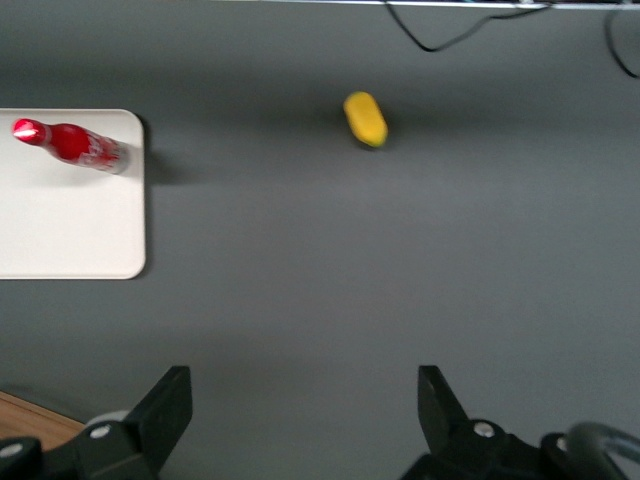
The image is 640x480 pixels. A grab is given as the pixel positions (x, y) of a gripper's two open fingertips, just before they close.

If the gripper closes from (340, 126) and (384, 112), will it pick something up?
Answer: Yes

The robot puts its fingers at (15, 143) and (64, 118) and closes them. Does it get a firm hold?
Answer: Yes

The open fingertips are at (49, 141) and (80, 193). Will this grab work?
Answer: No

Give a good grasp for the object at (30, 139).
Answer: [[30, 114], [54, 160]]

